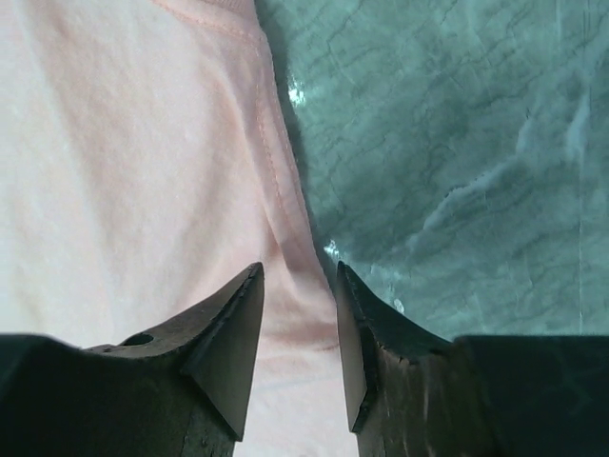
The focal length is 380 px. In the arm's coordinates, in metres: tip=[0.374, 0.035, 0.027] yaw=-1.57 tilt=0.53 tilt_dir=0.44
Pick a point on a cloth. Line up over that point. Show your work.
Cloth: pixel (150, 176)
Spot straight below the gripper: (307, 258)
Offset right in the image ≈ -0.071 m
Offset up in the image ≈ 0.032 m
Image right, in the arm's axes = (cos(yaw), sin(yaw)) = (cos(-1.57), sin(-1.57)) = (0.001, -1.000)
Image up, in the arm's axes = (-sin(yaw), cos(yaw)) = (1.000, 0.001)
Move = offset right * image right + offset up * image up = -0.071 * (0.001, -1.000) + 0.032 * (1.000, 0.001) = (0.032, 0.071) m
Goal = tip + move = (0.374, 0.035) + (0.032, 0.071) = (0.406, 0.106) m
Distance to move = sqrt(0.032^2 + 0.071^2) = 0.078 m
Lined up before the move (within 0.02 m)? 0.078 >= 0.02, so no
